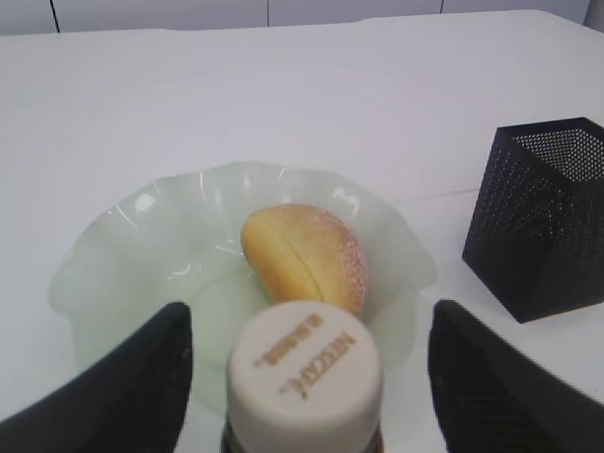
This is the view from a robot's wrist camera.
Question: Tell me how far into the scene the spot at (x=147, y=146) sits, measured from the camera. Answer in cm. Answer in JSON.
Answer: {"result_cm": 52.0}

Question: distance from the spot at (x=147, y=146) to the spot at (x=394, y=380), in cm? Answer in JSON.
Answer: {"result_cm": 36.3}

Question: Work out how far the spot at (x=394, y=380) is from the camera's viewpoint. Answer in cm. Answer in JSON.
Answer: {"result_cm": 29.0}

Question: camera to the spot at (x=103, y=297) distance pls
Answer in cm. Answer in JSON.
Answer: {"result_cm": 29.1}

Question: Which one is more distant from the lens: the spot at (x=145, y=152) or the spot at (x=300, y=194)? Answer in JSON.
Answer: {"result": "spot at (x=145, y=152)"}

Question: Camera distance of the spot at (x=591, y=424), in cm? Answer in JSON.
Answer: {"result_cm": 7.0}

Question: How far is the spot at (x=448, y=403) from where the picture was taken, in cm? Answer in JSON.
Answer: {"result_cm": 10.8}

